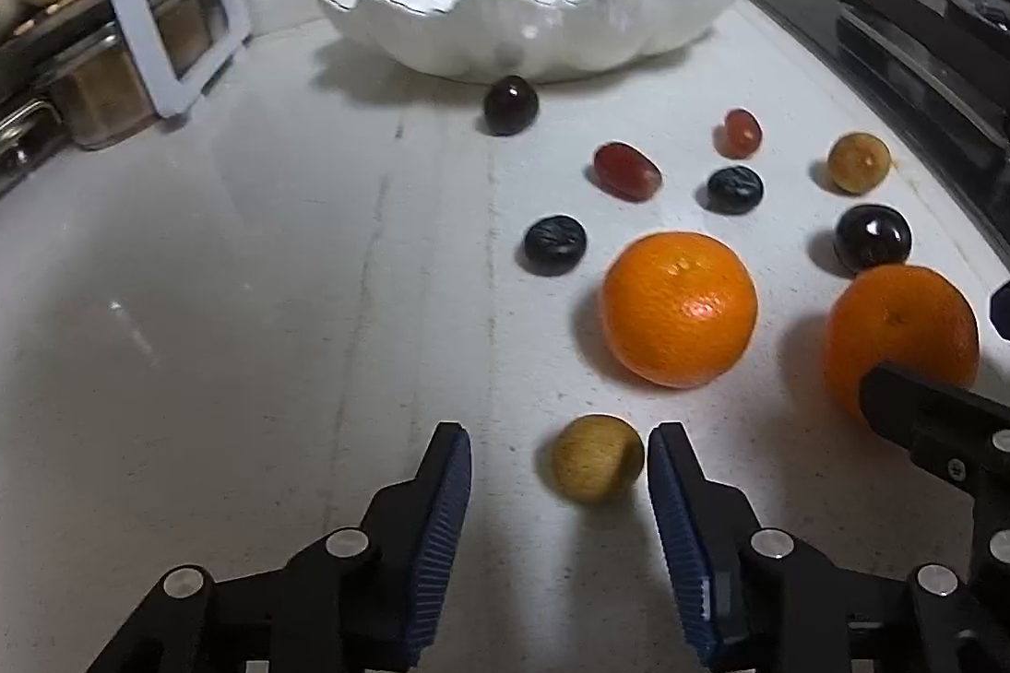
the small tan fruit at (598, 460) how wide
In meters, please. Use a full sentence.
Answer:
To grasp the small tan fruit at (598, 460), the gripper must open about 0.026 meters.
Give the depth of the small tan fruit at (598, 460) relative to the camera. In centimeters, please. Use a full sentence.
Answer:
The range from the camera to the small tan fruit at (598, 460) is 13.3 centimeters.
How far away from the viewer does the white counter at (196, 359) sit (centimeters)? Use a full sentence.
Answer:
Relative to the camera, the white counter at (196, 359) sits at a depth of 18.4 centimeters.
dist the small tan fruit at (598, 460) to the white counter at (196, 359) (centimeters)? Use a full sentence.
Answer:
Taking depth into account, the small tan fruit at (598, 460) and the white counter at (196, 359) are 15.7 centimeters apart.
